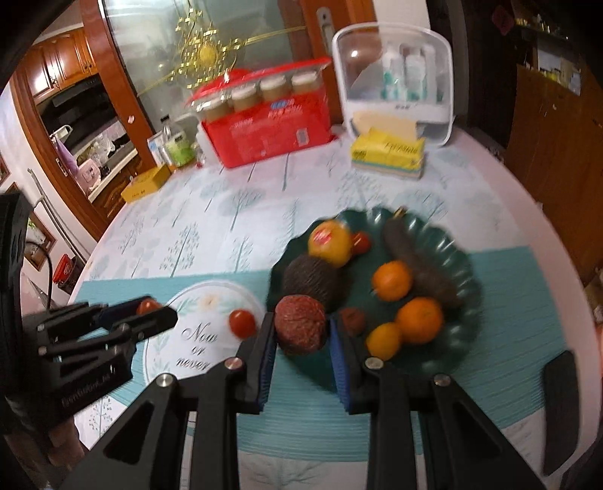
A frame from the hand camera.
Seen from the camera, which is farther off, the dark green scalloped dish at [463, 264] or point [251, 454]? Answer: That's the dark green scalloped dish at [463, 264].
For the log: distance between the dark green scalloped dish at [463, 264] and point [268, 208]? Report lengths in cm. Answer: The distance is about 31.9 cm.
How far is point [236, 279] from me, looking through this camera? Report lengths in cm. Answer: About 31.3 cm.
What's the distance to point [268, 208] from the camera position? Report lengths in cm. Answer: Maybe 39.7 cm.
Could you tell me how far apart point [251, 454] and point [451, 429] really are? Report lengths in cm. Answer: They're about 21.6 cm apart.
